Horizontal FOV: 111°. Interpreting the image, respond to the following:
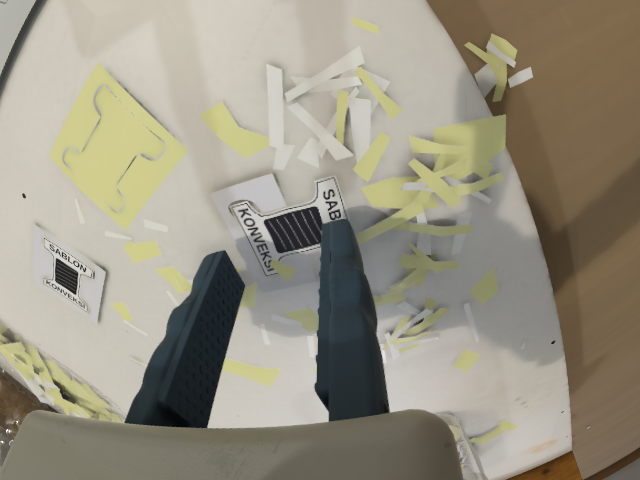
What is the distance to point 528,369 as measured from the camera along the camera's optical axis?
223mm

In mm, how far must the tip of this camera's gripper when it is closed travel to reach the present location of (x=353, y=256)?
28

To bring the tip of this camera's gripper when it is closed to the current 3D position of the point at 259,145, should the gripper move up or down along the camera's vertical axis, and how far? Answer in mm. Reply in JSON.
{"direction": "up", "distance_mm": 41}

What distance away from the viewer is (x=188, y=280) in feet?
0.566

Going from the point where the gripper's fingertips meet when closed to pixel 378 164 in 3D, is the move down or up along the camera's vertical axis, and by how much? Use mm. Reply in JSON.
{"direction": "up", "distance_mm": 34}

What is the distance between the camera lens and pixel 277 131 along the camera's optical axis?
0.420 feet

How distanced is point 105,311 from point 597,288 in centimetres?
50.9

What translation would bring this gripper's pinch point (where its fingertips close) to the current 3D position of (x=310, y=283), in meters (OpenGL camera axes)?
(-0.008, -0.021, -0.035)

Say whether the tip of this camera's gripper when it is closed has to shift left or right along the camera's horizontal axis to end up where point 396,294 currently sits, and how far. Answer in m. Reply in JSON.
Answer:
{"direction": "right", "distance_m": 0.038}

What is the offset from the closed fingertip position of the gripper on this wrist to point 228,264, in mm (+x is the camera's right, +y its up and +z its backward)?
(-43, -8, -2)

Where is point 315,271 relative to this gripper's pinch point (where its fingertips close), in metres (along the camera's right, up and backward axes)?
(-0.006, -0.014, -0.031)

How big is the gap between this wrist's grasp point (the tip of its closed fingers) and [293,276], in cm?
3.9

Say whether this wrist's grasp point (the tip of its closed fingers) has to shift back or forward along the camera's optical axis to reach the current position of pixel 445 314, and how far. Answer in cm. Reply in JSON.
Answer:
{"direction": "forward", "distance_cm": 4.7}

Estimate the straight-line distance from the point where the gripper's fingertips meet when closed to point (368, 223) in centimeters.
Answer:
2.6

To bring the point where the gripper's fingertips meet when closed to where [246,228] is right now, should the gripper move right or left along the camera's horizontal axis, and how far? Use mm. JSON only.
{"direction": "left", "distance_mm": 38}

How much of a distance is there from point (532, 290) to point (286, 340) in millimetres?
158

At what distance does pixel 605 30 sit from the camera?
15.8 centimetres

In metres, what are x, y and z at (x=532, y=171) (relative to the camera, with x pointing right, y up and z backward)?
(0.179, 0.058, -0.234)

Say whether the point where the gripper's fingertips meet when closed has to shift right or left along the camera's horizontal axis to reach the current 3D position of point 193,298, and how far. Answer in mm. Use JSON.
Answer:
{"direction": "left", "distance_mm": 50}

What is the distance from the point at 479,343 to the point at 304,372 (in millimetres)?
123
